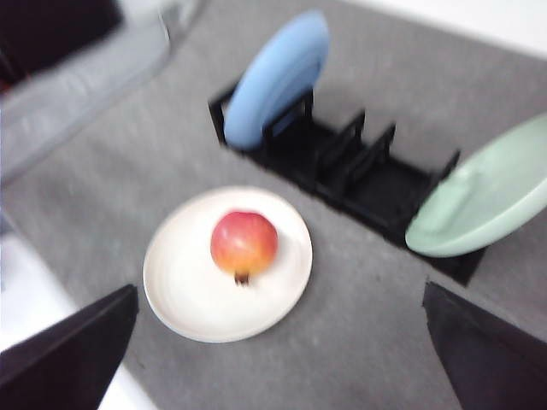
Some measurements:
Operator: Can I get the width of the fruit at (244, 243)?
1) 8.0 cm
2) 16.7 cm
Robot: 1) 8.0 cm
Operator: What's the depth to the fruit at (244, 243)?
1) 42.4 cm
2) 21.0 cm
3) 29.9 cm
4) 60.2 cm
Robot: 1) 42.4 cm
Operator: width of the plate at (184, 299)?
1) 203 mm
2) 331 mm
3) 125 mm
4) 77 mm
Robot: 1) 203 mm
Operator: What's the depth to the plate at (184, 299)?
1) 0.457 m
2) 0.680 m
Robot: 1) 0.457 m
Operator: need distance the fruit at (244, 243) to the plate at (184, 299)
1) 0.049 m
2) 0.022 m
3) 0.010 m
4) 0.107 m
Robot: 4) 0.107 m
